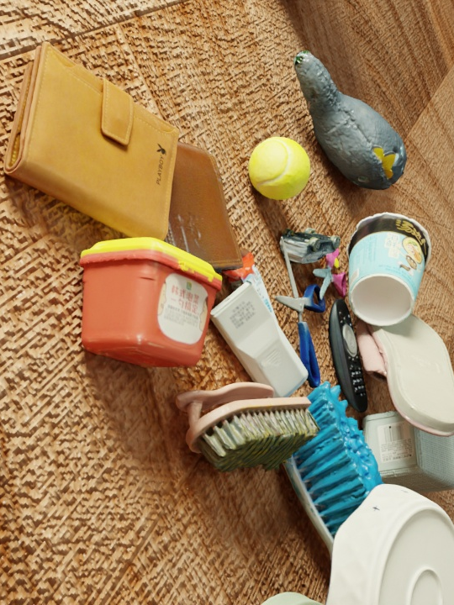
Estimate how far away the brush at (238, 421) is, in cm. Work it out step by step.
Edges: (187, 430), (319, 430)
Real size across the view ≈ 11.2 cm
Size in pixels = 319 − 187 = 132 px
Focal length ≈ 770 px
Depth = focal length × real size / size in pixels = 770 × 11.2 / 132 = 65.3 cm
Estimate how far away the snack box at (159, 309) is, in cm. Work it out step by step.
Edges: (83, 287), (221, 287)
Real size across the view ≈ 10.0 cm
Size in pixels = 221 − 83 = 138 px
Depth = focal length × real size / size in pixels = 770 × 10.0 / 138 = 55.8 cm
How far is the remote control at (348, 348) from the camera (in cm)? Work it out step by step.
Edges: (335, 300), (358, 412)
Real size across the view ≈ 13.5 cm
Size in pixels = √((358 − 335)² + (412 − 300)²) = 114 px
Depth = focal length × real size / size in pixels = 770 × 13.5 / 114 = 91.2 cm
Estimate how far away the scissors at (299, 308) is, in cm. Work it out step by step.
Edges: (283, 239), (314, 387)
Real size across the view ≈ 16.2 cm
Size in pixels = √((314 − 283)² + (387 − 239)²) = 151 px
Depth = focal length × real size / size in pixels = 770 × 16.2 / 151 = 82.6 cm
